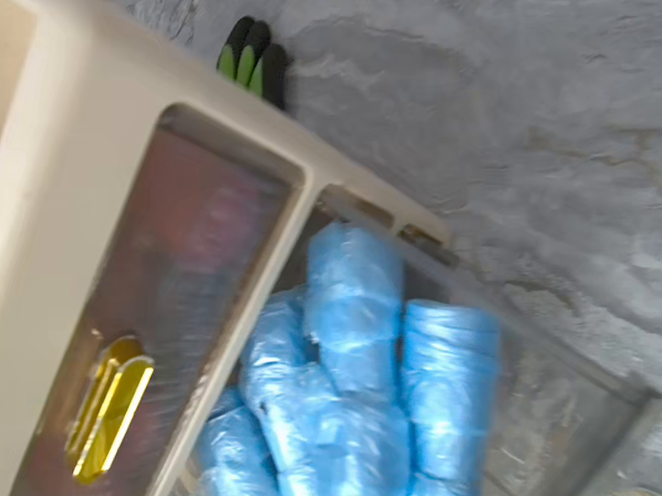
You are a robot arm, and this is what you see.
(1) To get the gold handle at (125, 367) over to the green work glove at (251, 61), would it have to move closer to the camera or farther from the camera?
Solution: Farther.
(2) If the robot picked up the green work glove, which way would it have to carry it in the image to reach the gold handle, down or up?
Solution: Down.
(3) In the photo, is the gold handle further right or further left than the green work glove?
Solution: Left.
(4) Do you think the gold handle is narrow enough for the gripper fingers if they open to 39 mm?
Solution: Yes.
